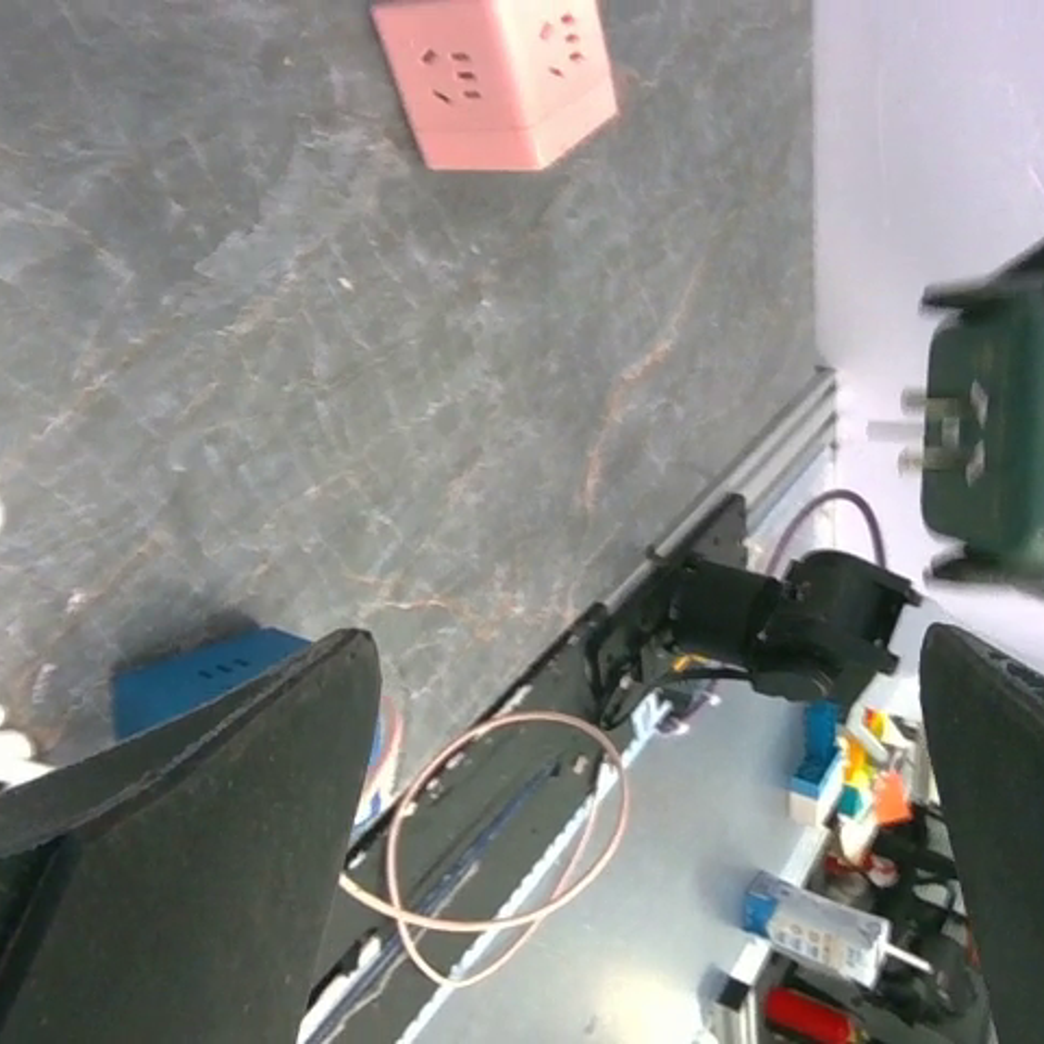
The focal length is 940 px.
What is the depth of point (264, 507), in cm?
33.4
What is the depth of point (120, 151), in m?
0.266
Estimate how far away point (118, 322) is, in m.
0.276
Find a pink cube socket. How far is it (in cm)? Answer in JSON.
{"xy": [503, 77], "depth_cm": 31.9}
